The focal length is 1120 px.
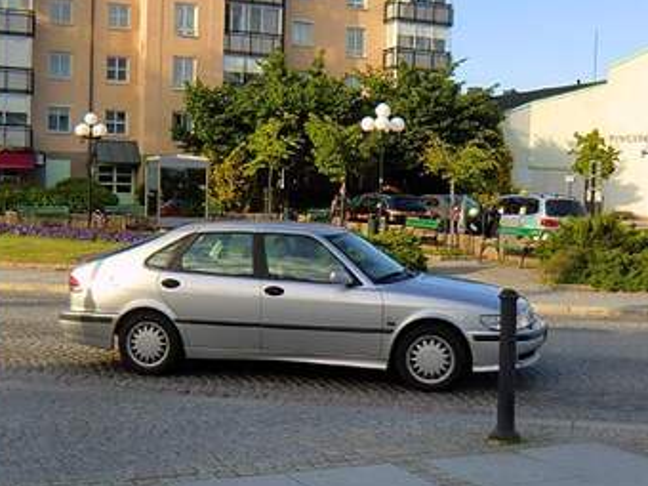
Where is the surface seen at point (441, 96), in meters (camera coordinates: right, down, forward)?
(6.20, -7.76, 59.57)

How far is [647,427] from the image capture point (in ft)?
29.2

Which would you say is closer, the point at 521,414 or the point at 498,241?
the point at 521,414

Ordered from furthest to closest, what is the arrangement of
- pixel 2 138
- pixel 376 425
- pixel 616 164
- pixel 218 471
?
pixel 616 164 → pixel 2 138 → pixel 376 425 → pixel 218 471

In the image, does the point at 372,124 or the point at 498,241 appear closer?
the point at 498,241

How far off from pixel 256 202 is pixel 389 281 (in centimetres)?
4626

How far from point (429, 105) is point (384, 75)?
5.40 metres

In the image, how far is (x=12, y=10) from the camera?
58.8 metres

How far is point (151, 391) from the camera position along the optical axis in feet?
33.0

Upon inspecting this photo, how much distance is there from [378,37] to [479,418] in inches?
2430

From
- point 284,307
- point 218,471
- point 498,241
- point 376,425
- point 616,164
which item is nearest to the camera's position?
point 218,471

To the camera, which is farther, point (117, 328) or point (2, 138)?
point (2, 138)

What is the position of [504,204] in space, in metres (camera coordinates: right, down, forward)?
(5.96, -1.26, 37.19)

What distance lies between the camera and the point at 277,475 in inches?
270

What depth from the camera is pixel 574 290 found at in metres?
21.8

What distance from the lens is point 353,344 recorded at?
1051 cm

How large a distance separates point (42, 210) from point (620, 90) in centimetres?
4391

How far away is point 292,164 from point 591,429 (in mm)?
47538

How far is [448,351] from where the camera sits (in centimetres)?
1037

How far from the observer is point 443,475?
6.92 meters

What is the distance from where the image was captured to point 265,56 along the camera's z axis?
65.2 metres

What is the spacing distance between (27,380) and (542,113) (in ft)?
210

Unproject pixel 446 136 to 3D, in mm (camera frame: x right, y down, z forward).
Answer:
(6463, -5608, 59143)
